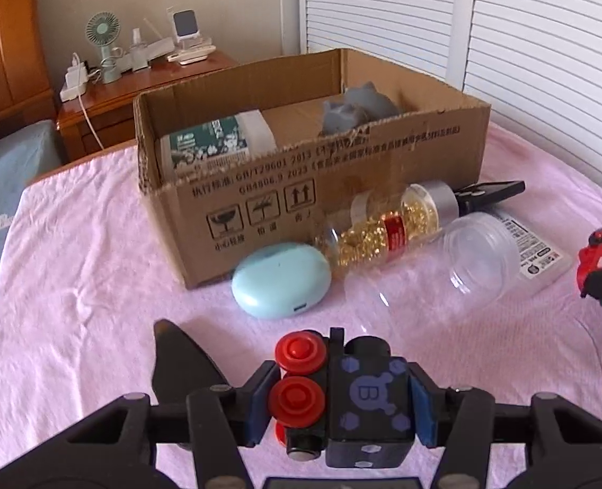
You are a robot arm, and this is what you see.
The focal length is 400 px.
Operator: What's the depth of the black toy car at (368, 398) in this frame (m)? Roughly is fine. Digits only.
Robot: 0.12
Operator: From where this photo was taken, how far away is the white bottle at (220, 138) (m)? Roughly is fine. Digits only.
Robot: 0.28
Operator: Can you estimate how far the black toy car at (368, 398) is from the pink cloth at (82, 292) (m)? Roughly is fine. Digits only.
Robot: 0.22
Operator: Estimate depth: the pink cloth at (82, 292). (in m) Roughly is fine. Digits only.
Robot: 0.25
